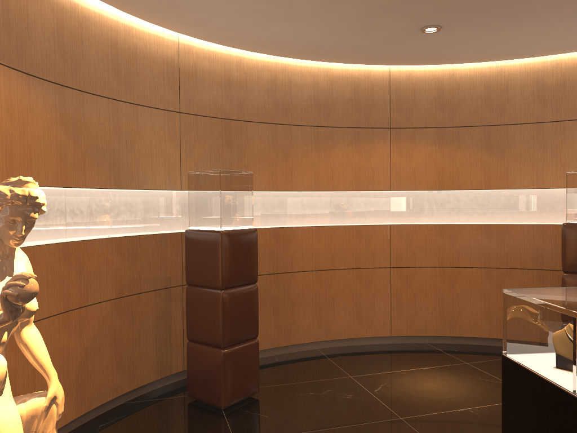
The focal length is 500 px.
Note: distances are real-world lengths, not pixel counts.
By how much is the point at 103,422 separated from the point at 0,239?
101 inches

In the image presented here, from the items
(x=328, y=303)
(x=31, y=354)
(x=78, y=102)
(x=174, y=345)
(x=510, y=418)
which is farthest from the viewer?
(x=328, y=303)

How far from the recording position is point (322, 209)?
19.0ft

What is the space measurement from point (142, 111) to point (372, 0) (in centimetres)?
216

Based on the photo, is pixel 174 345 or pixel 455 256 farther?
pixel 455 256

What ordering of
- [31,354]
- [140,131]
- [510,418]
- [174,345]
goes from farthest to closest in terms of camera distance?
[174,345], [140,131], [510,418], [31,354]

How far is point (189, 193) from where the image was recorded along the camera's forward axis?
4.34 metres

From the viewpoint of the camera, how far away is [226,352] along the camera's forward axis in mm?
4121

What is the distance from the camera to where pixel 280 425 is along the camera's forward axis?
387cm

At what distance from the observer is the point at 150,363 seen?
454cm

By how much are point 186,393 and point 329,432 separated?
146 cm

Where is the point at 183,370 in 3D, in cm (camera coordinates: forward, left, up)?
(493, 103, -152)

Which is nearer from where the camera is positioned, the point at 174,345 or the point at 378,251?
the point at 174,345

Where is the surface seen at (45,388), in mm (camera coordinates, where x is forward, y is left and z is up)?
(3484, 1695, -1196)

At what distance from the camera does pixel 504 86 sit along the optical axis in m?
5.77

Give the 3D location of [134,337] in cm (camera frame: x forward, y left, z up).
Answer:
(437, 135, -106)

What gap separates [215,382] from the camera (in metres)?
4.14

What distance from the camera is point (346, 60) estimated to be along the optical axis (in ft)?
18.3

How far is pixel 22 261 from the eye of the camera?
2.05m

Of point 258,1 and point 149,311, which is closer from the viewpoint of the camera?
point 258,1

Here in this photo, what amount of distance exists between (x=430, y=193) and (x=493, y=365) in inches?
80.1

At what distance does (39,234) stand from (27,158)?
528 mm

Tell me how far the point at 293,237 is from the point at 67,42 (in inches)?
119
